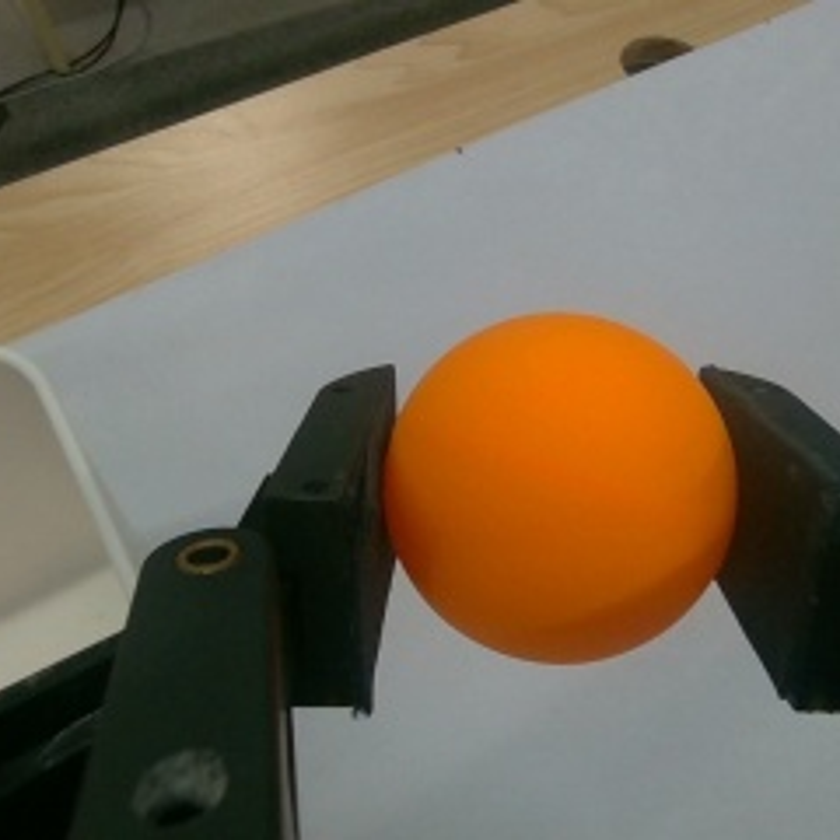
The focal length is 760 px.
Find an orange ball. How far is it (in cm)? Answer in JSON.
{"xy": [558, 491], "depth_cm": 8.2}
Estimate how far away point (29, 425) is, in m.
0.18
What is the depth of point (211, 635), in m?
0.06
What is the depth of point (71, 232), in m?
0.33
